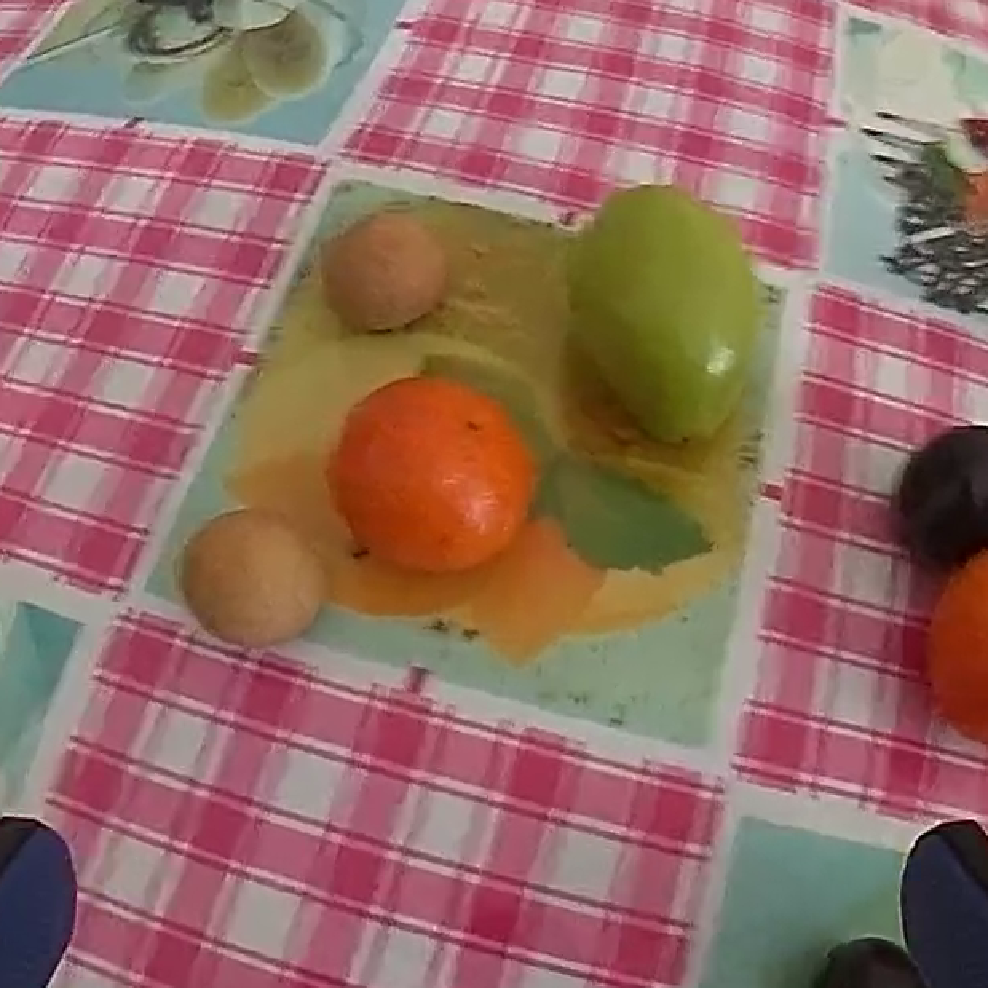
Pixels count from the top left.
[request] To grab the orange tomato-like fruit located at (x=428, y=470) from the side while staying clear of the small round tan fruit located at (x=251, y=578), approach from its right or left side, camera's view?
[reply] right
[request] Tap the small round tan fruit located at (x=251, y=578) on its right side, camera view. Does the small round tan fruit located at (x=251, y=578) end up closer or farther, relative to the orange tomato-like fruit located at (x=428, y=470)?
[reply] farther
